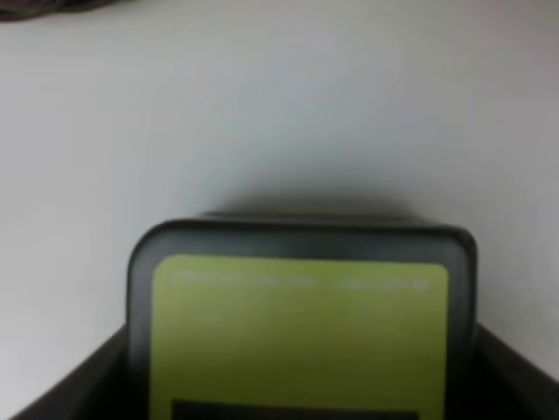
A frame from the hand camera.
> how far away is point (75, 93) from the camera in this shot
Roughly 15.0 centimeters from the viewpoint.
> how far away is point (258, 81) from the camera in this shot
Roughly 14.5 centimeters from the viewpoint.
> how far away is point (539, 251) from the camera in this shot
Roughly 13.6 centimeters from the viewpoint.
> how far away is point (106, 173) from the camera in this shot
Roughly 14.9 centimeters from the viewpoint.
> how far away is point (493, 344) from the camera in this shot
Roughly 10.0 centimeters from the viewpoint.
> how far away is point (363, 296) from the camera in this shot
Roughly 8.8 centimeters from the viewpoint.
